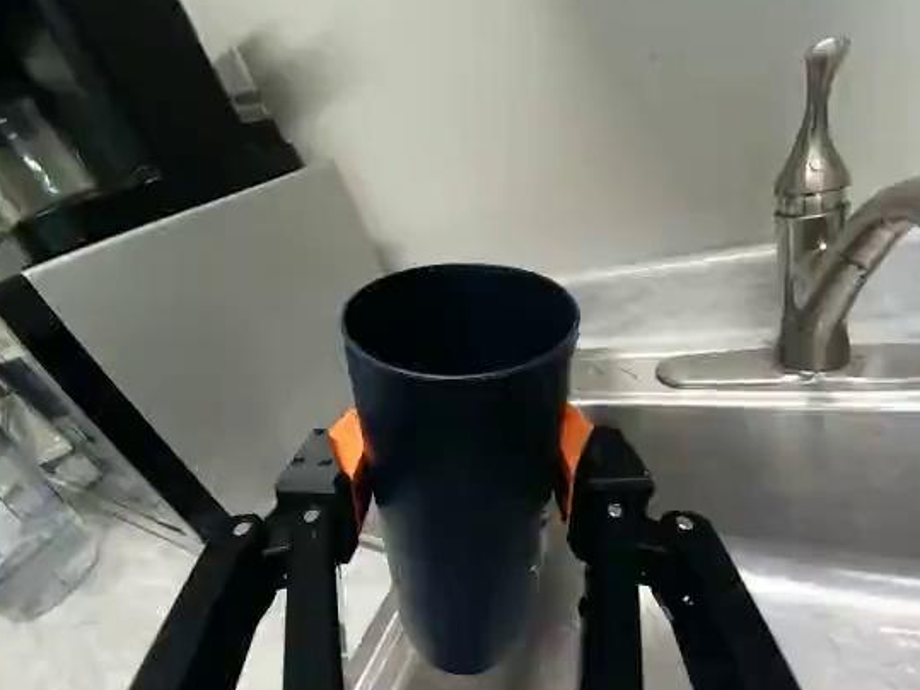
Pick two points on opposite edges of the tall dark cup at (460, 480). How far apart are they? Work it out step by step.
Real span ≈ 15.8 cm
Edges: (460, 265), (460, 672)
Apparent span = 672 − 265 = 407 px
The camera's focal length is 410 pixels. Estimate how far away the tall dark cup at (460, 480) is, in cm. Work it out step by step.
Distance = focal length × real span / apparent span = 410 × 15.8 / 407 = 15.9 cm
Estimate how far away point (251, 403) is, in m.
0.417
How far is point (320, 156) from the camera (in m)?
0.613
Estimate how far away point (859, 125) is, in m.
0.353
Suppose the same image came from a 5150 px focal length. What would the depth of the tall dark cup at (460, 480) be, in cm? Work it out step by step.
Distance = focal length × real span / apparent span = 5150 × 15.8 / 407 = 199.9 cm
